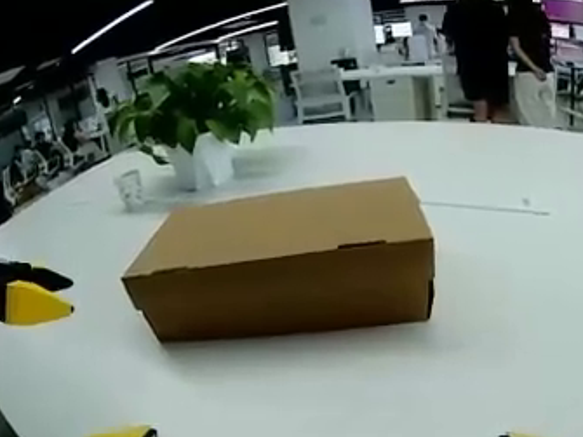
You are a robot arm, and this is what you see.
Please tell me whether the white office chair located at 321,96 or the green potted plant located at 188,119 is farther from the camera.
white office chair

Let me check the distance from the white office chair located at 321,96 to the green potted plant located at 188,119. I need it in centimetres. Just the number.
282.5

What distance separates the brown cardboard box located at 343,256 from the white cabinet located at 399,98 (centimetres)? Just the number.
306.8

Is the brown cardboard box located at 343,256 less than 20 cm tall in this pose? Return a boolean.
True

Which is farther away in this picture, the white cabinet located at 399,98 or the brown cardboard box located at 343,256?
white cabinet

